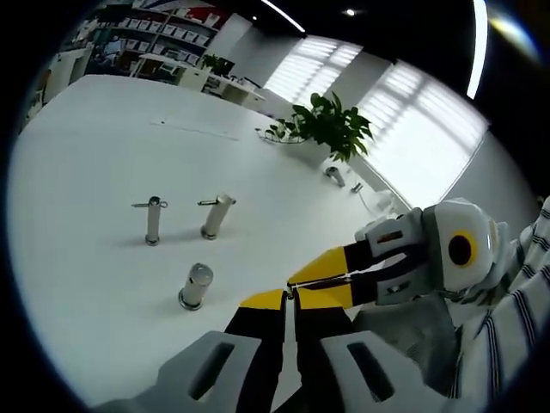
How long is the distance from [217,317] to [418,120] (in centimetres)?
271.9

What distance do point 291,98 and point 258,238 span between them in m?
3.603

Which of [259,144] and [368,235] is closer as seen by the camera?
[368,235]

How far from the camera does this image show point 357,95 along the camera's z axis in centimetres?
219.8

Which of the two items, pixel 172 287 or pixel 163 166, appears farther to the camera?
pixel 163 166

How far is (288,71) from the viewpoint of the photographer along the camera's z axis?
313.9 centimetres

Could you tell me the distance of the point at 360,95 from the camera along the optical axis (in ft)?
7.125

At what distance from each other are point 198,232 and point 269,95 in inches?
157.96

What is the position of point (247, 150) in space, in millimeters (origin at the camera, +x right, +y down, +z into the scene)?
(-120, -186, 535)

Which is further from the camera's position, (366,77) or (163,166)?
(366,77)

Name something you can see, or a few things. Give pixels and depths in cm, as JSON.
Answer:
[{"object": "bare pin", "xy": [196, 286], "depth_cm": 12.2}]

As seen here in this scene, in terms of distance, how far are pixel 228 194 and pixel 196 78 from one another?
2.857 m

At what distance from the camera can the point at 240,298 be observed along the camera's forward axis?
193mm

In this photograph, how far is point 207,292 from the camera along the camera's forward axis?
17.3cm

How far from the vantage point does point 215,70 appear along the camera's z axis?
2.437m

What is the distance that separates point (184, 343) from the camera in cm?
11.6

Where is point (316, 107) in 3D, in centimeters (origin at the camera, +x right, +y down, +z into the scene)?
(14.9, -50.6, 79.5)

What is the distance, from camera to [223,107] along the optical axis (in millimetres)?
787
